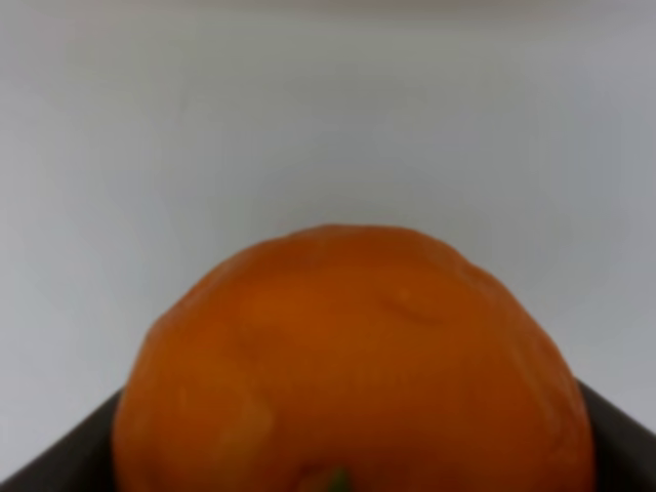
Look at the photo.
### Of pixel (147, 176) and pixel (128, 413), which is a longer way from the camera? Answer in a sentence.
My answer is pixel (147, 176).

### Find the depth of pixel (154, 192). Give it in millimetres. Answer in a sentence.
It's roughly 194 millimeters from the lens.

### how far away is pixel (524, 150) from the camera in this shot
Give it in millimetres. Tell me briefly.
About 205 millimeters.

